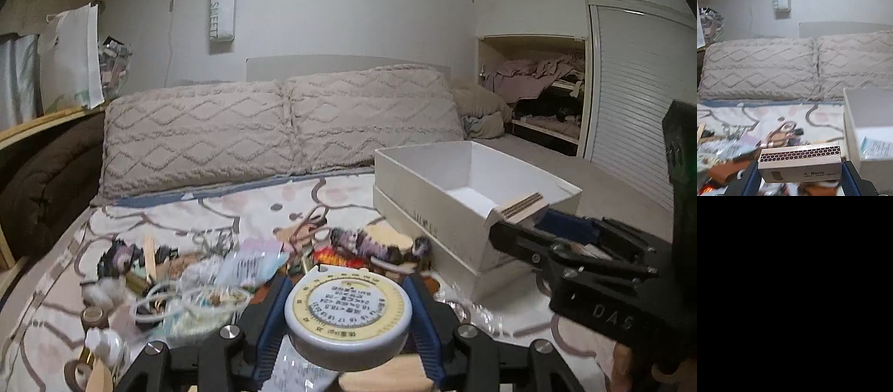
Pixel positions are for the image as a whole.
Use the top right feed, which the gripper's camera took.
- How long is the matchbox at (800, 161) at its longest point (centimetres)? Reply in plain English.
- Taking its longest dimension, the matchbox at (800, 161) measures about 5 cm.
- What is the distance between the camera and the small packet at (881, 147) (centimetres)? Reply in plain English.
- The small packet at (881, 147) lies at roughly 37 cm from the camera.
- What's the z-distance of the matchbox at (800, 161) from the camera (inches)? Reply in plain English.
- The distance from the camera to the matchbox at (800, 161) is 4 in.
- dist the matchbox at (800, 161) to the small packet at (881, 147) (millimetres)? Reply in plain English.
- Going straight from the matchbox at (800, 161) to the small packet at (881, 147) covers 321 mm.
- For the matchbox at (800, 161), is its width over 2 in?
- no
